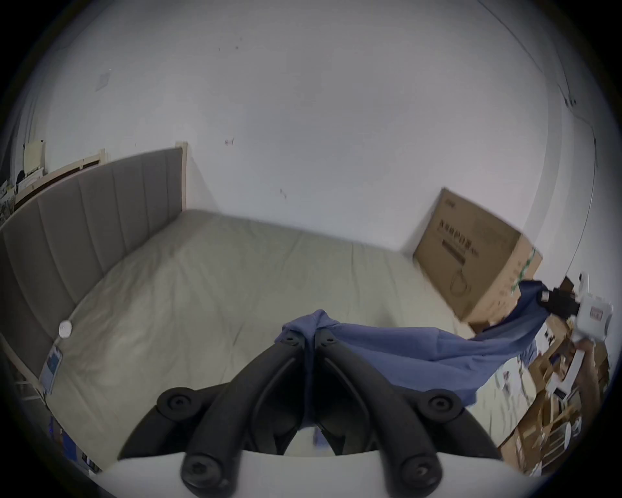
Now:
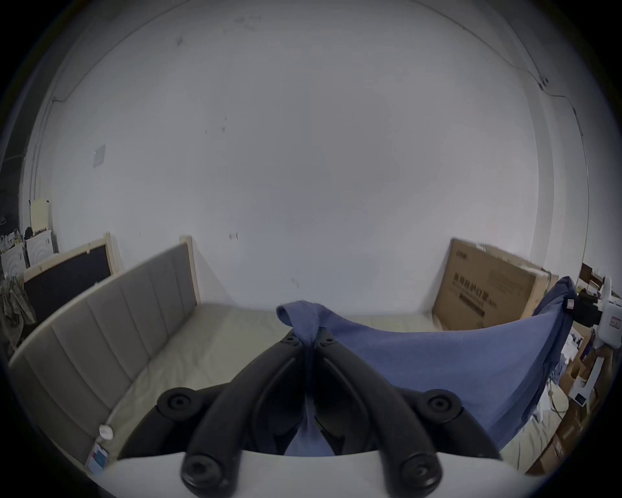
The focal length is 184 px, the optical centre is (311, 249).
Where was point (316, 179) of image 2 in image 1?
[319, 98]
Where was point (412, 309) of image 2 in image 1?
[395, 247]
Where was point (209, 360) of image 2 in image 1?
[186, 253]
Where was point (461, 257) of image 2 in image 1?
[449, 205]
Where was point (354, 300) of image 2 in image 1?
[339, 222]
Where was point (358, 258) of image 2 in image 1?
[348, 179]
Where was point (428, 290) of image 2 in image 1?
[412, 231]
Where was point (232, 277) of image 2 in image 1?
[221, 183]
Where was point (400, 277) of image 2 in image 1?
[387, 209]
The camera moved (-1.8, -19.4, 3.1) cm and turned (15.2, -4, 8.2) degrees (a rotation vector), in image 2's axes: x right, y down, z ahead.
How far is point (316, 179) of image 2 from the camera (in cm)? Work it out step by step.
Match in image 1: (319, 98)
Lens distortion: too large to triangulate
Estimated depth ≈ 83.0 cm
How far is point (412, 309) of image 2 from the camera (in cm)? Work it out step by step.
Match in image 1: (395, 247)
Lens distortion: too large to triangulate
Estimated depth ≈ 103.5 cm
